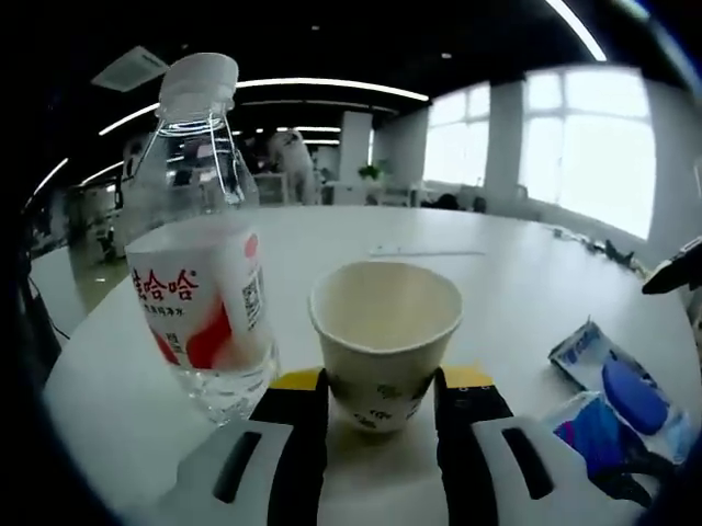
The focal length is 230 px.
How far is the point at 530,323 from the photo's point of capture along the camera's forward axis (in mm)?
217

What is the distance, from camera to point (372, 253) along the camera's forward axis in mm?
396

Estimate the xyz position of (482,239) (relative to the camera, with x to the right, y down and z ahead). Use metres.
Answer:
(0.286, -0.081, 0.573)

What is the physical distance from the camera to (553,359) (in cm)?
14.5

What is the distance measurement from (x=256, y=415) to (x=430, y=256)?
376 mm

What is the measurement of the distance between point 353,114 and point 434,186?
2.872 m

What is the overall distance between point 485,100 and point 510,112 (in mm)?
561

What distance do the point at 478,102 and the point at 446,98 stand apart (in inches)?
33.60

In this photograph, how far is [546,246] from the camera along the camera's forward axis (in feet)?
1.998

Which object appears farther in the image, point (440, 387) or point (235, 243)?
point (440, 387)

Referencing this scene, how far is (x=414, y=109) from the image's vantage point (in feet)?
13.430

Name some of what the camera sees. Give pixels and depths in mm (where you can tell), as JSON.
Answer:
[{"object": "tabletop", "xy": [494, 274], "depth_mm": 347}, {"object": "paper cup", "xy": [384, 342], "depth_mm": 127}, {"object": "water bottle", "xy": [203, 247]}]

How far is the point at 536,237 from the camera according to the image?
29.06 inches

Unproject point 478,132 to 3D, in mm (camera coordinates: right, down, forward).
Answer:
(1506, -1994, 2701)

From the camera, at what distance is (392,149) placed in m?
5.075

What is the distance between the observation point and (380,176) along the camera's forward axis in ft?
11.076

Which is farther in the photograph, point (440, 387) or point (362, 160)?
point (362, 160)

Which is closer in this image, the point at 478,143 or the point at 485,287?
the point at 485,287
